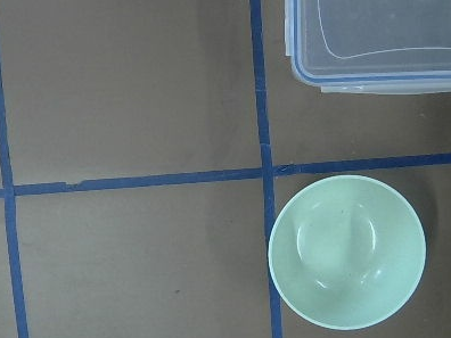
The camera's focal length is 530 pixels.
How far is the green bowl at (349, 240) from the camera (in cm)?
44.8
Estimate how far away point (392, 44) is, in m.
0.426
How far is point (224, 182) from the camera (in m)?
0.497
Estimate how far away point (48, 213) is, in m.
0.499
